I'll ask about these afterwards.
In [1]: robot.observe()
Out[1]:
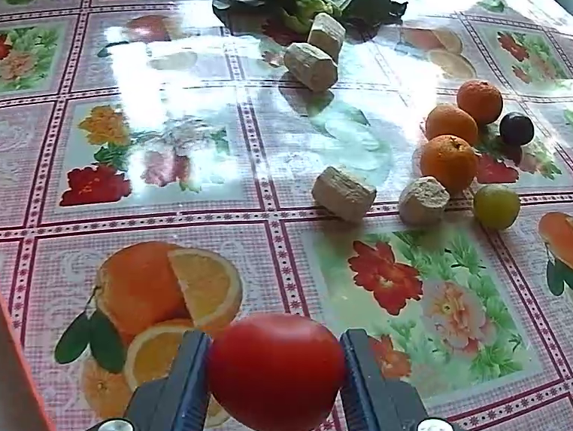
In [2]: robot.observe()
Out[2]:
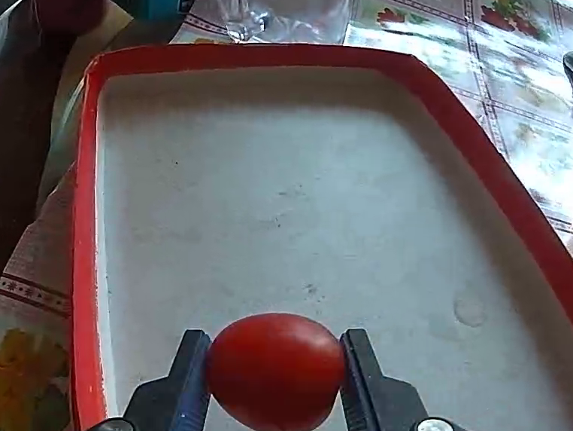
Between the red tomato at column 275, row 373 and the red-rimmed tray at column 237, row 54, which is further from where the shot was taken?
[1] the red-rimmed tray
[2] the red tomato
1
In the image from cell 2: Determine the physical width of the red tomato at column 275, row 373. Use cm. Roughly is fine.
3 cm
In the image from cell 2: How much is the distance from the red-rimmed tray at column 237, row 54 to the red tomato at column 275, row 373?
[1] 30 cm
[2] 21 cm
2
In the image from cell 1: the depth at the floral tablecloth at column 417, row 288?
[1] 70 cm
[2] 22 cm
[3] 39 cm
2
